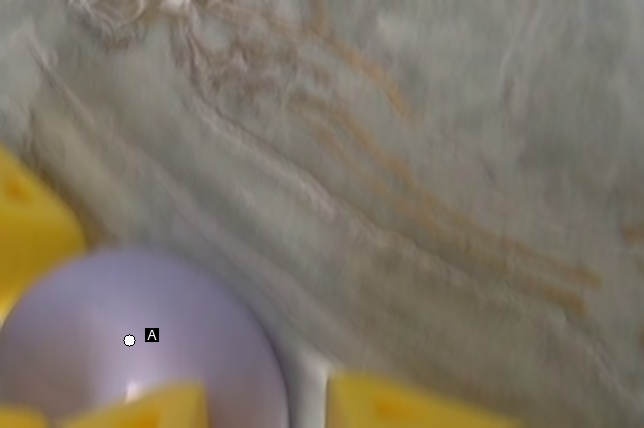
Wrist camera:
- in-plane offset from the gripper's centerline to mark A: left 19 millimeters and up 3 millimeters
